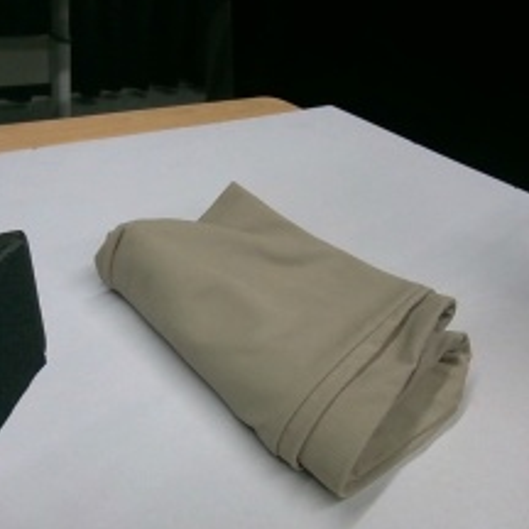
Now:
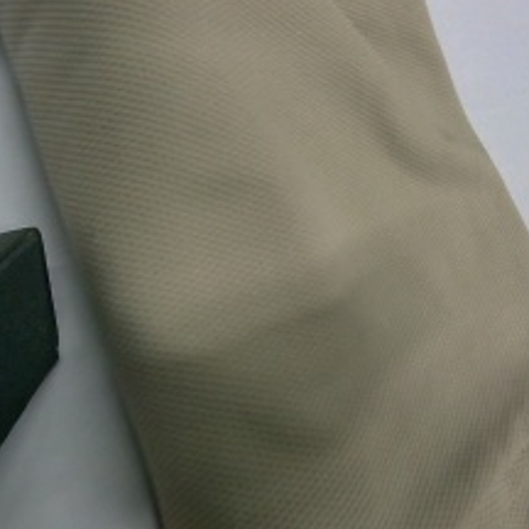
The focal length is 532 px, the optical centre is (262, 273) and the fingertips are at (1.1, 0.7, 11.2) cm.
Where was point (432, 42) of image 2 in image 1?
[286, 221]
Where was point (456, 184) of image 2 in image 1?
[317, 261]
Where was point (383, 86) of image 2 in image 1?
[260, 243]
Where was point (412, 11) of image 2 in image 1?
[270, 216]
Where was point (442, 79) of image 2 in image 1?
[297, 231]
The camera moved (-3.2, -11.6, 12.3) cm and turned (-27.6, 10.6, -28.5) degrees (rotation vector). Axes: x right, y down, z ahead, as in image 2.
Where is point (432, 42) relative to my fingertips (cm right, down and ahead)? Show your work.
Same point in image 1: (286, 221)
Lens distortion: small
Without the rotation = (286, 221) rotated by (27.6, -10.6, 28.5) degrees = (283, -68)
Parallax in x = 283 - 432 = -149 px
Pixels from centre = 283 - 262 = 21 px
Depth = (focal length * move right - pixels from centre * move ahead) / parallax = (532 * (-3.2) - 21 * 12.3) / (-149) = (-1702.4 - 258.3) / (-149) = -1960.7 / (-149) = 13.2 cm
Right of the camera = (x - centre x) * depth / focal length = (432 - 262) * 13.2 / 532 = 4.2 cm
Down from the camera = (y - centre y) * depth / focal length = (42 - 273) * 13.2 / 532 = -5.7 cm
Offset = (right, down, depth) - fingertips = (4.2, -5.7, 13.2) - (1.1, 0.7, 11.2) = (3.1, -6.4, 2.0) cm
Would the fingertips close on that exact spot? no
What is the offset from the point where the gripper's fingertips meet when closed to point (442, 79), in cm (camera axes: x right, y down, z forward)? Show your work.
Same point in image 1: (297, 231)
Lens distortion: small
Without the rotation = (297, 231) rotated by (27.6, -10.6, 28.5) degrees = (288, -48)
Parallax in x = 288 - 442 = -154 px
Pixels from centre = 288 - 262 = 26 px
Depth = (focal length * move right - pixels from centre * move ahead) / parallax = (532 * (-3.2) - 26 * 12.3) / (-154) = (-1702.4 - 319.8) / (-154) = -2022.2 / (-154) = 13.1 cm
Right of the camera = (x - centre x) * depth / focal length = (442 - 262) * 13.1 / 532 = 4.4 cm
Down from the camera = (y - centre y) * depth / focal length = (79 - 273) * 13.1 / 532 = -4.8 cm
Offset = (right, down, depth) - fingertips = (4.4, -4.8, 13.1) - (1.1, 0.7, 11.2) = (3.3, -5.5, 1.9) cm
Would the fingertips close on that exact spot? no
